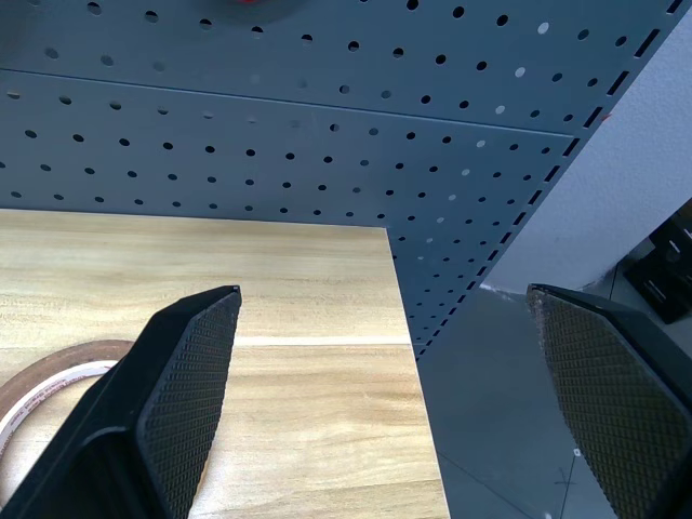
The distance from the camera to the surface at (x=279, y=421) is two hundred twenty-three millimetres.
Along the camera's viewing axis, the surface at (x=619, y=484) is seventy-two millimetres out.
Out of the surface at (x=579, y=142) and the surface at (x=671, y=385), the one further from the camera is the surface at (x=579, y=142).
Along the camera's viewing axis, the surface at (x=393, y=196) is three hundred fifteen millimetres out.
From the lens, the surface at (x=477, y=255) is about four hundred three millimetres away.
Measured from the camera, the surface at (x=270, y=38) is two hundred nine millimetres away.
